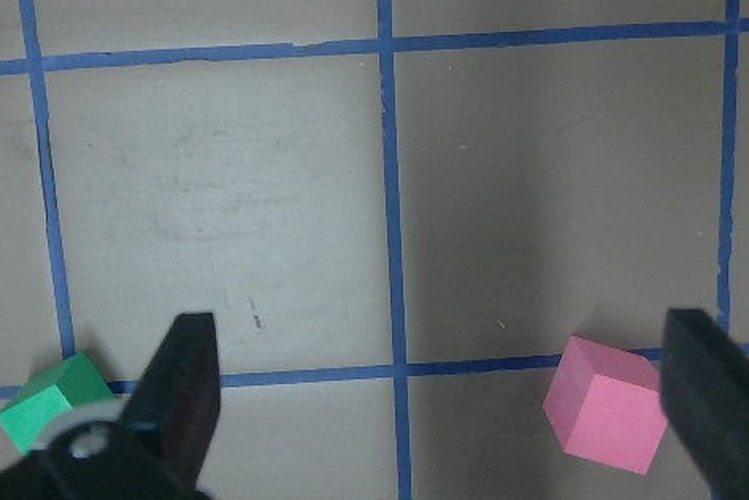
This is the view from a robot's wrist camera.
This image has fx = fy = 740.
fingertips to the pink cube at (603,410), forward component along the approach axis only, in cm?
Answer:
29.7
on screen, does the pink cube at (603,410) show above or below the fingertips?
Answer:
below
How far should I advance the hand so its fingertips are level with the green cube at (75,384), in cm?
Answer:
30.8
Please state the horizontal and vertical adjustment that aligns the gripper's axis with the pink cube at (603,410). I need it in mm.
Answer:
right: 125 and down: 200
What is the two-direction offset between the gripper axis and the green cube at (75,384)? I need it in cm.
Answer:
left: 23.0 and down: 19.3
